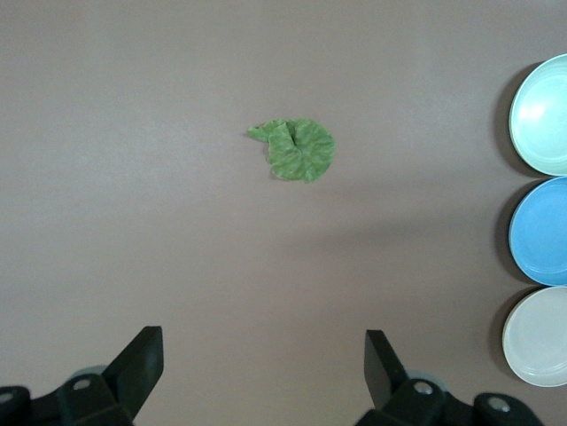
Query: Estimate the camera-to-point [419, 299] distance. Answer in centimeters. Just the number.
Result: 62.7
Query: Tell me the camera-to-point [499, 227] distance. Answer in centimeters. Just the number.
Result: 61.6
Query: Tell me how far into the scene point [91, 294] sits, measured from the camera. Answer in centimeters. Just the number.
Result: 59.1
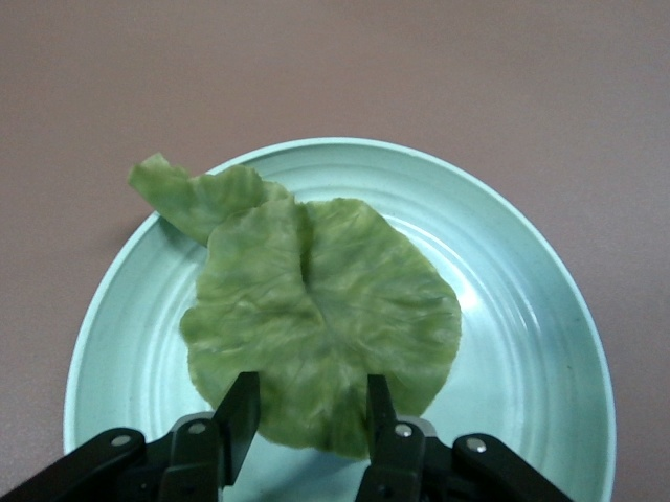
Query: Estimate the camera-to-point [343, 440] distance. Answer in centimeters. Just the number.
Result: 15.4
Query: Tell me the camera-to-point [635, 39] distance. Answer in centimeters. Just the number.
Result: 27.0
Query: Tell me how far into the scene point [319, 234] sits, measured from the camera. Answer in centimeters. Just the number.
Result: 17.3
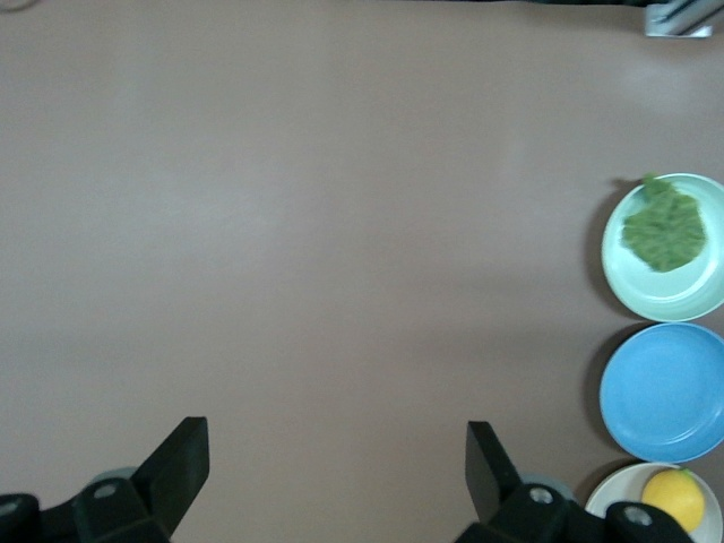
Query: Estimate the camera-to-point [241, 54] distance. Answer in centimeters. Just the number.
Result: 57.4
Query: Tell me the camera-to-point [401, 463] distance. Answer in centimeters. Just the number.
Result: 62.0
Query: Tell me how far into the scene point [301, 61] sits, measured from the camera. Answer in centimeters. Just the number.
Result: 57.6
